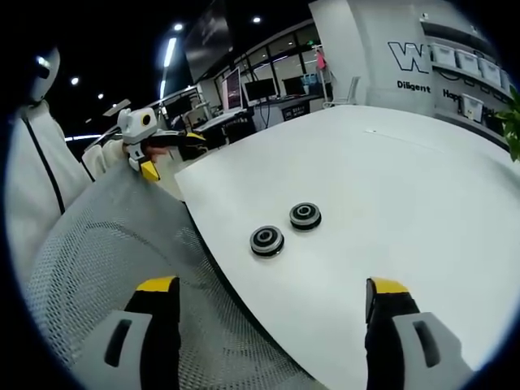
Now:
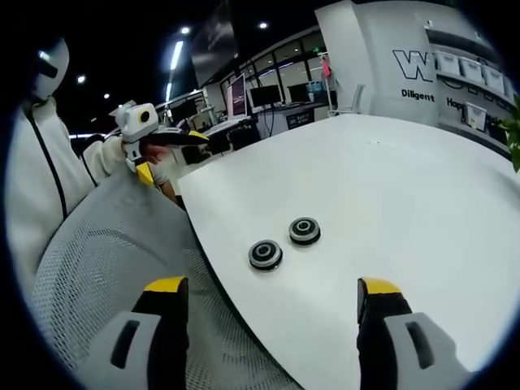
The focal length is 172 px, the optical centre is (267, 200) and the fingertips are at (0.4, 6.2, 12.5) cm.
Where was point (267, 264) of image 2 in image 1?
[269, 250]
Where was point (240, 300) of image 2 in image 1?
[243, 288]
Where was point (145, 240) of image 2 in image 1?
[143, 232]
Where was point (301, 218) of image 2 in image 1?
[301, 204]
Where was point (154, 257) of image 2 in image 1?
[153, 249]
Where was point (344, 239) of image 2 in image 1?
[344, 224]
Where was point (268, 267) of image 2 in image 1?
[270, 253]
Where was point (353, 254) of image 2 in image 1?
[354, 239]
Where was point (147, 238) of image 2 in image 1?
[146, 231]
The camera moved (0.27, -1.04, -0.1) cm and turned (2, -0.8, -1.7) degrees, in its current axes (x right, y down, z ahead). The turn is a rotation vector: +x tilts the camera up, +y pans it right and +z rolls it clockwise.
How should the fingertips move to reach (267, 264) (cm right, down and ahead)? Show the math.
In image 1: (269, 250)
Lens distortion: small
Without the rotation = (269, 250) rotated by (-2, 0.8, 1.7) degrees = (270, 257)
Parallax in y = 257 - 264 = -7 px, too small to triangulate
Estimated depth ~ 19.9 cm
Right of the camera ~ 0.0 cm
Down from the camera ~ 7.9 cm
From the fingertips = (right, down, depth) - fingertips = (0.0, 7.9, 19.9) - (0.4, 6.2, 12.5) = (-0.4, 1.7, 7.4) cm
Between the fingers? no
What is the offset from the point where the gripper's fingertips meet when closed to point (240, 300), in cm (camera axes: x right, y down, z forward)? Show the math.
In image 1: (243, 288)
Lens distortion: too large to triangulate
Estimated depth ~ 17.8 cm
Right of the camera ~ -3.1 cm
Down from the camera ~ 11.9 cm
From the fingertips = (right, down, depth) - fingertips = (-3.1, 11.9, 17.8) - (0.4, 6.2, 12.5) = (-3.5, 5.7, 5.3) cm
Between the fingers? no
